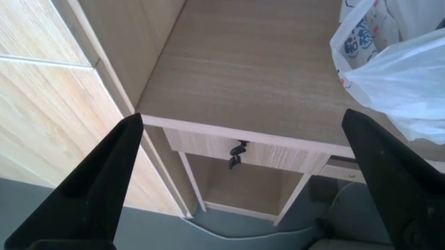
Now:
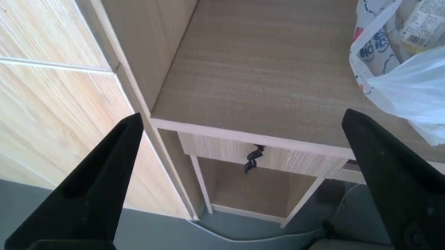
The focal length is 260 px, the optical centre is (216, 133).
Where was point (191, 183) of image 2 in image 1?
[182, 180]
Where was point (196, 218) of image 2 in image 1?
[189, 216]
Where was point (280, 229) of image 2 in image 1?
[273, 227]
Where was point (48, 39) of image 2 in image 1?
[27, 34]
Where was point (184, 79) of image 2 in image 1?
[169, 75]
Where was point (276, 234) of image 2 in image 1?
[269, 232]
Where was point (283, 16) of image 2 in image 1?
[269, 13]
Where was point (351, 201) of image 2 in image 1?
[344, 199]
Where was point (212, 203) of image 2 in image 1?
[205, 200]
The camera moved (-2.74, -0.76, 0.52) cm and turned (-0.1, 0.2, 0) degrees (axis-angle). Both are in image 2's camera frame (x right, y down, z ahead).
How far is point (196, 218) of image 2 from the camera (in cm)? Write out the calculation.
Same point in image 1: (189, 216)
Lens distortion: small
With the camera's turn undone = (189, 216) rotated by (0.1, -0.2, 0) degrees = (188, 216)
Disparity in x = 188 - 196 = -8 px, too small to triangulate
Depth ≈ 97.8 cm
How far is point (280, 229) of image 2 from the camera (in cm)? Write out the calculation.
Same point in image 1: (273, 227)
Lens distortion: small
With the camera's turn undone = (273, 227) rotated by (0.1, -0.2, 0) degrees = (272, 226)
Disparity in x = 272 - 280 = -8 px, too small to triangulate
Depth ≈ 98.1 cm
